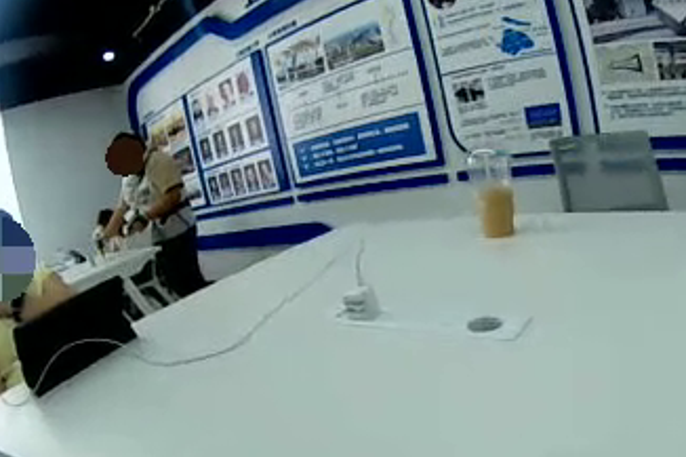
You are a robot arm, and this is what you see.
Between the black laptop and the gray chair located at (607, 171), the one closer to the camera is the black laptop.
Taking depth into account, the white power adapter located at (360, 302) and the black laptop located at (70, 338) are 49.2 centimeters apart.
